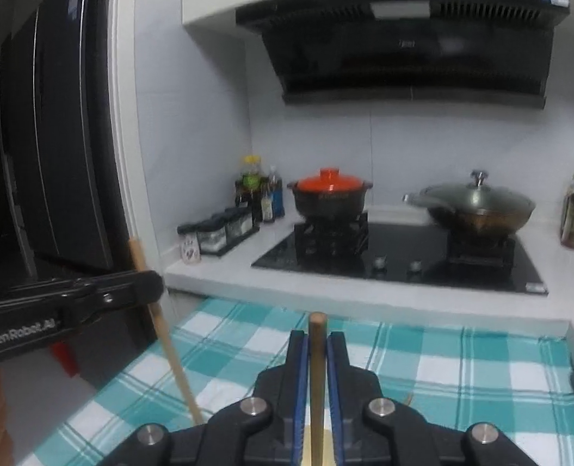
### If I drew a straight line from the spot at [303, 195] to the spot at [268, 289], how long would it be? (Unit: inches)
11.8 inches

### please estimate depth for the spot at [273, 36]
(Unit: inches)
35.9 inches

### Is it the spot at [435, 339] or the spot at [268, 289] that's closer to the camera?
The spot at [435, 339]

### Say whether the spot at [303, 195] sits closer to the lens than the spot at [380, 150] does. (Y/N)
Y

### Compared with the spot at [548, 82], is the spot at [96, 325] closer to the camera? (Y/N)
N

